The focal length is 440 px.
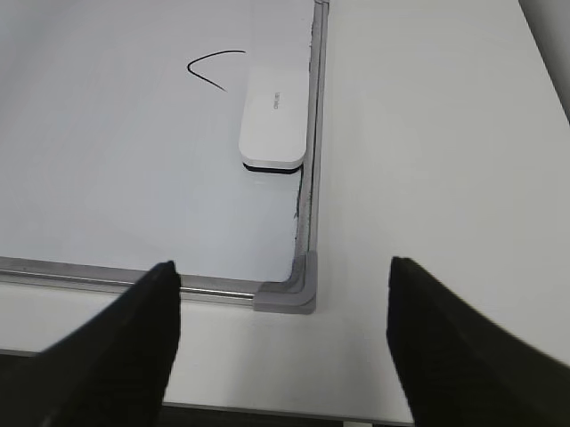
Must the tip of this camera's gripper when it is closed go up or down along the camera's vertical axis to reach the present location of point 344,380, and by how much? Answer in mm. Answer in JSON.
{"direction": "down", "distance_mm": 103}

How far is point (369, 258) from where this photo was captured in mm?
364

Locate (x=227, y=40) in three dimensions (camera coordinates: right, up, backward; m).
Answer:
(-0.070, 0.185, -0.517)

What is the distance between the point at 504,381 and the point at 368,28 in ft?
1.788

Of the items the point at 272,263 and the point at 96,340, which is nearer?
the point at 96,340

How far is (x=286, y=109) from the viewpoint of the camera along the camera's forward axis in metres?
0.420

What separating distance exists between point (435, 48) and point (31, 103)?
45.5 cm

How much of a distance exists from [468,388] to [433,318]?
0.017 metres

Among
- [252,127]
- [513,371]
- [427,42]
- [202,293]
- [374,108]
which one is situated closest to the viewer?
[513,371]

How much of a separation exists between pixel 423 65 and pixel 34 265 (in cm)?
44.5

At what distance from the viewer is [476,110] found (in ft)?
1.548

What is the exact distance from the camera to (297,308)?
326 millimetres

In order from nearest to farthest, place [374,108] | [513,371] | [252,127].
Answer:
[513,371] → [252,127] → [374,108]

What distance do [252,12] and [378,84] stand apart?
0.187 metres

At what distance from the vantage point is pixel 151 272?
110mm

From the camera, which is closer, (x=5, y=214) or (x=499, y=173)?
(x=5, y=214)

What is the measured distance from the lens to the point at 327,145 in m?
0.436

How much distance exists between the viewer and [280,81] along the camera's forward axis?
17.76 inches

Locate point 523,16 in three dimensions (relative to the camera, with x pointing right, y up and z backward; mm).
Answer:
(312, 239, -582)

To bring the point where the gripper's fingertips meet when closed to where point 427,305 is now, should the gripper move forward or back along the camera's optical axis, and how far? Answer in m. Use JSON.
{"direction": "back", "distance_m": 0.028}

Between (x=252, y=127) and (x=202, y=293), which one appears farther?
(x=252, y=127)

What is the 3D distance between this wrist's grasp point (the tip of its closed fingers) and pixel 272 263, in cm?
23.0

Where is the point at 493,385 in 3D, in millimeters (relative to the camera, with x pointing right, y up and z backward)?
(31, -29, -67)

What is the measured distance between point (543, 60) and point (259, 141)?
410 millimetres

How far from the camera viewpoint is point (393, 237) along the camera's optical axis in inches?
14.81

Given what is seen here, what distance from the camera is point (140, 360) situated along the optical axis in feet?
0.296

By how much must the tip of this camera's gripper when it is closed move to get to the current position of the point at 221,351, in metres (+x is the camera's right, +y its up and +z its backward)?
(-0.046, -0.086, -0.195)
